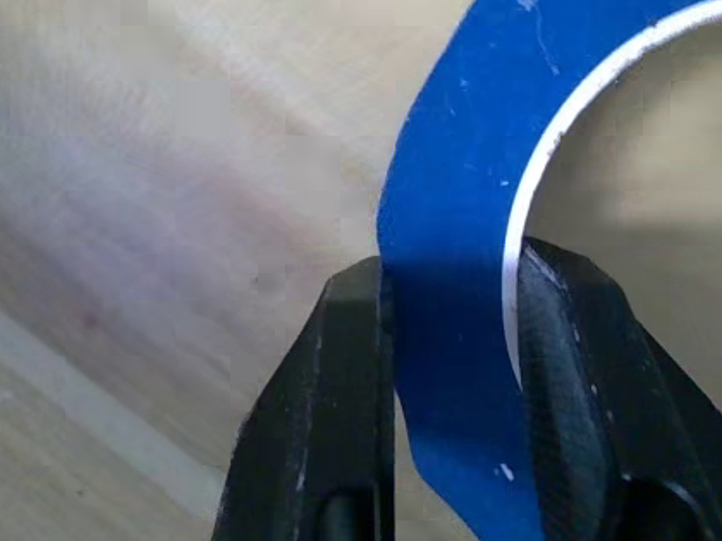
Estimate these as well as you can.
Which lies at the greater depth: point (x=324, y=368) or point (x=318, y=145)? Tell me briefly. Point (x=318, y=145) is further away.
Depth to the blue tape at (x=447, y=220), please. Tell me briefly. I'd estimate 3.7 inches.
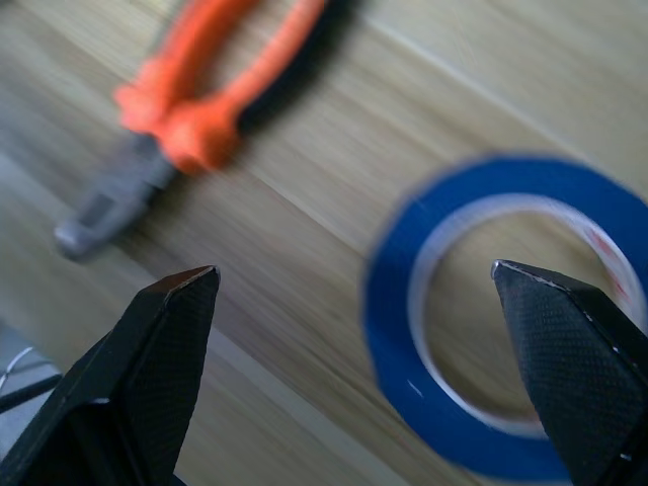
Which lies at the greater depth: point (x=401, y=177) or point (x=187, y=407)? Tell me briefly. Point (x=401, y=177) is further away.
Depth to point (x=149, y=129), please. Tell me briefly. I'd estimate 5.7 inches.
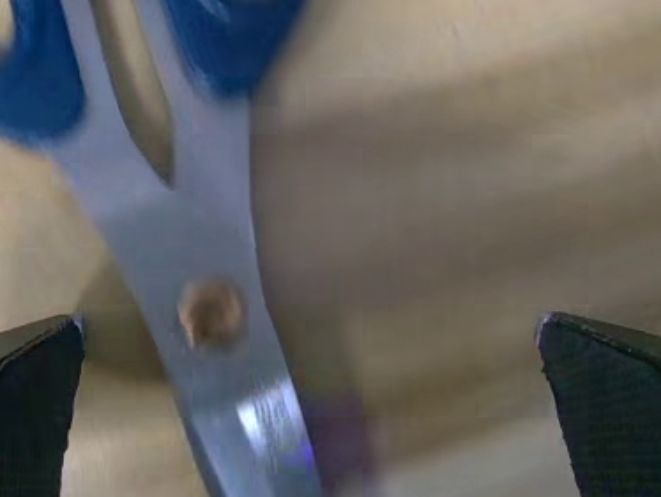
Which lies at the greater depth: the dark blue-handled scissors at (x=198, y=294) or point (x=656, y=409)? Tell me briefly. The dark blue-handled scissors at (x=198, y=294) is further away.
Depth to point (x=538, y=138), please. Tell me briefly. I'd estimate 4.7 inches.
